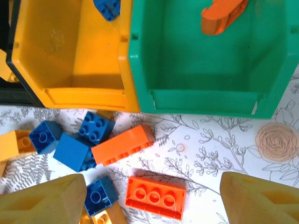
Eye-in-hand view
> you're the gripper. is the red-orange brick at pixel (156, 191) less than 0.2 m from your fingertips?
Yes
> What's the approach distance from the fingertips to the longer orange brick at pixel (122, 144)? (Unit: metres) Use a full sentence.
Only counting the approach direction, the longer orange brick at pixel (122, 144) is forward of the fingertip plane by 0.089 m.
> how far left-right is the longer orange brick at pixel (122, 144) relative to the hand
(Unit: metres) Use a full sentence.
In the left-right direction, the longer orange brick at pixel (122, 144) is displaced from the claw by 0.030 m to the left.
